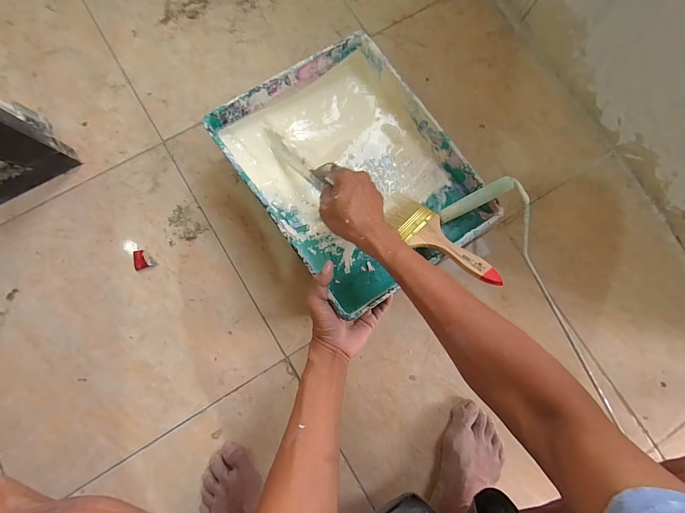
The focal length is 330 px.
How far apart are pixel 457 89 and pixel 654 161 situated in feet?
1.053

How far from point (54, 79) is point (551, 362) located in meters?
0.783

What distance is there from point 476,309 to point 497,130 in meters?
0.391

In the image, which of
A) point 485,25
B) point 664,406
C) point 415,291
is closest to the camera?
point 415,291

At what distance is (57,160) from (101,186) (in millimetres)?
65

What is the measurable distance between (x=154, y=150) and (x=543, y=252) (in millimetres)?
649

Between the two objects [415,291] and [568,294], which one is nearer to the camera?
[415,291]

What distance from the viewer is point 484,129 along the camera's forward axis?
0.554m

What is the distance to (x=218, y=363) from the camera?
480mm

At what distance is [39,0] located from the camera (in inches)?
21.46

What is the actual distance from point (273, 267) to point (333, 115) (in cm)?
25.8

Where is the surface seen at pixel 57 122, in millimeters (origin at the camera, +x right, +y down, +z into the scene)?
(-448, -210, 512)

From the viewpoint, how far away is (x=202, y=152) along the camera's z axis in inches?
20.79

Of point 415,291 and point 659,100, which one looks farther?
point 659,100

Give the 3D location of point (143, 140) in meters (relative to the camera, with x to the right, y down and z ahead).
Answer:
(-0.321, -0.187, 0.525)

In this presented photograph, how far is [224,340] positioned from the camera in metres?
0.486

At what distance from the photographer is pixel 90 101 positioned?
526 millimetres

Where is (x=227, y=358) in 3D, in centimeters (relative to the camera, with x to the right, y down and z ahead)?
(-17.0, 15.0, 48.2)

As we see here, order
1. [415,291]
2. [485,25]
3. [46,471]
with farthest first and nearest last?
[485,25] > [46,471] > [415,291]

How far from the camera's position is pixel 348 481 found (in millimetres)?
462

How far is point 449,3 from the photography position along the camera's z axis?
22.74 inches

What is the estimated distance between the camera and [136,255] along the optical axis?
0.496 metres

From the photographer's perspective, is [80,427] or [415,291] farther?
[80,427]
